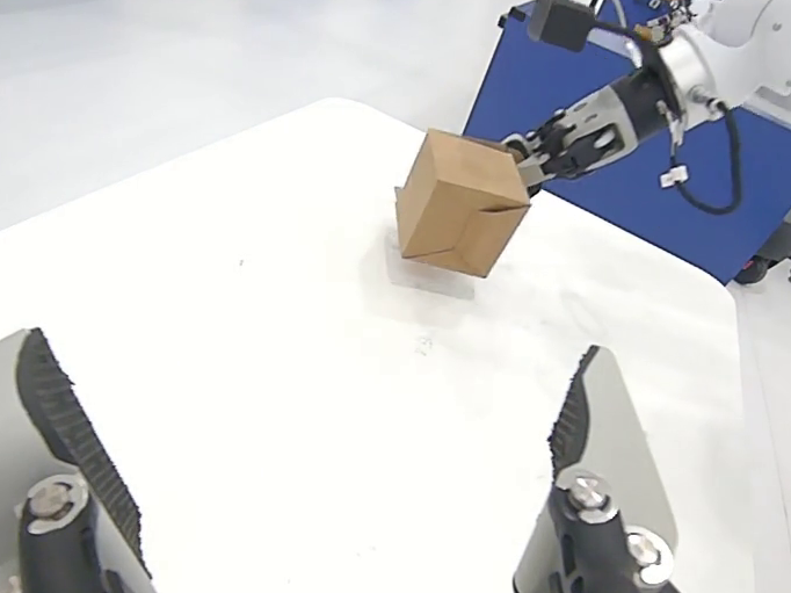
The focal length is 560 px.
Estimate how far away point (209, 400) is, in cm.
35.7
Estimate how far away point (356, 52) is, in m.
3.288
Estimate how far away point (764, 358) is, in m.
2.015
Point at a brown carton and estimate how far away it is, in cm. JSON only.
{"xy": [461, 203], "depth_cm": 45.1}
